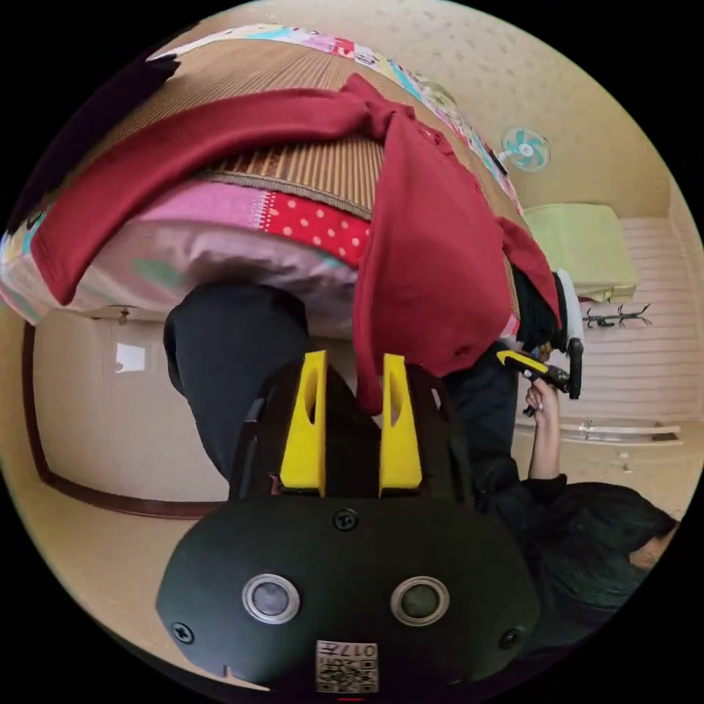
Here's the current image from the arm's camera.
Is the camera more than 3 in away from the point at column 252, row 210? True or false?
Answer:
true
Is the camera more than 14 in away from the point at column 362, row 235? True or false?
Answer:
false
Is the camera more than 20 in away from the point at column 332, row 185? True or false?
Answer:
false
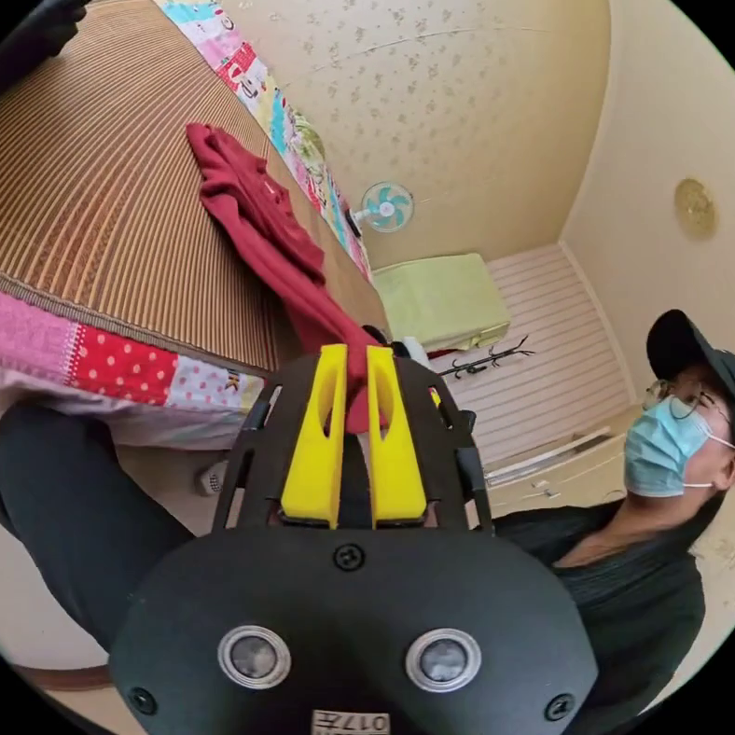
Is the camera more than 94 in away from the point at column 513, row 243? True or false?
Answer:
true
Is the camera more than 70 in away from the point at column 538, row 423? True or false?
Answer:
true
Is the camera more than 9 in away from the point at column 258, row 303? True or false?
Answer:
true
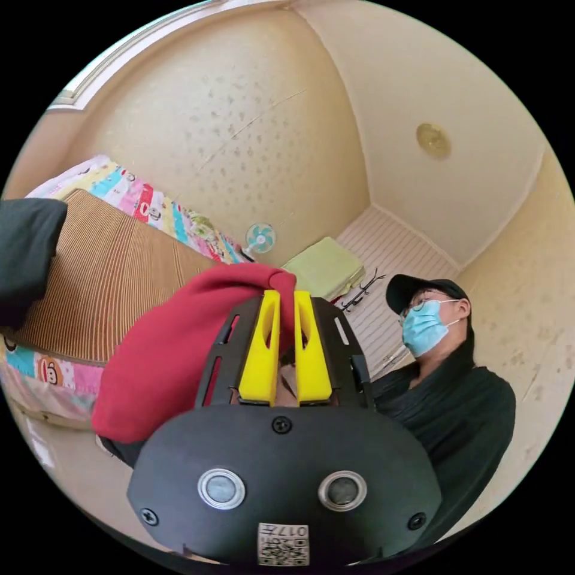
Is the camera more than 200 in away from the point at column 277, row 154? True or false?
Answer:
false
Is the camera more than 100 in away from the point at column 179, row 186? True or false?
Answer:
false
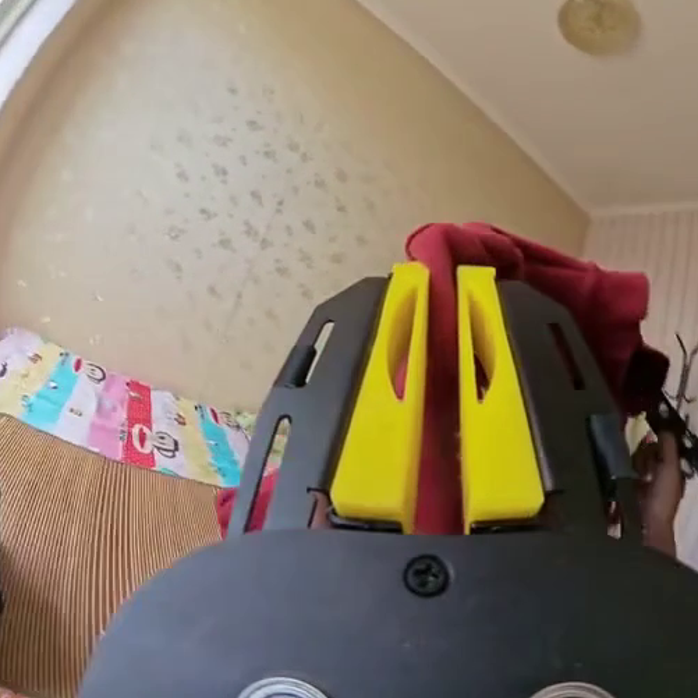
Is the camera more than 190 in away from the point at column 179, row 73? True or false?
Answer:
false
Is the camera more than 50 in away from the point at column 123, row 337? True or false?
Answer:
true
